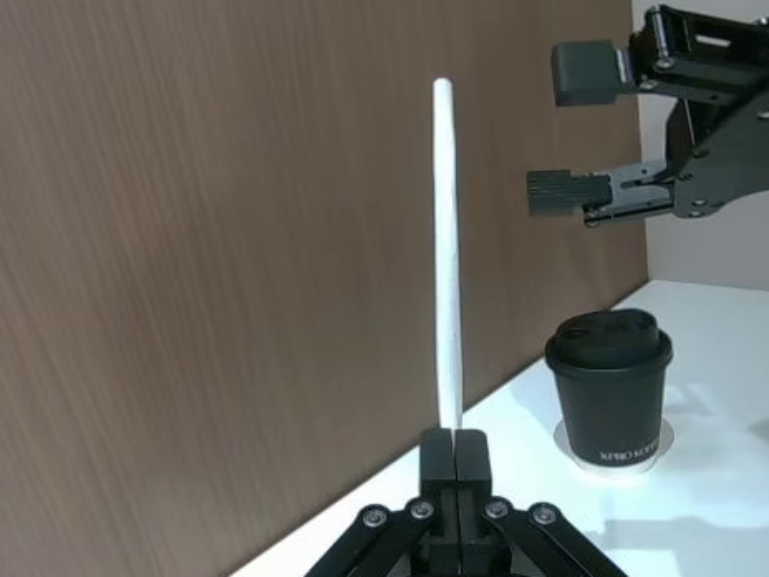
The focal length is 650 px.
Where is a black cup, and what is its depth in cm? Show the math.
Pixel: (610, 390)
Edges: (609, 310), (609, 466)
Span in pixels = 466 - 310 = 156 px
True span ≈ 11.3 cm
Distance = focal length × true span / span in pixels = 650 × 11.3 / 156 = 47.1 cm
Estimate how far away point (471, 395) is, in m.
0.613
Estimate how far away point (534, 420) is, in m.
0.565
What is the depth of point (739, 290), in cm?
79.4
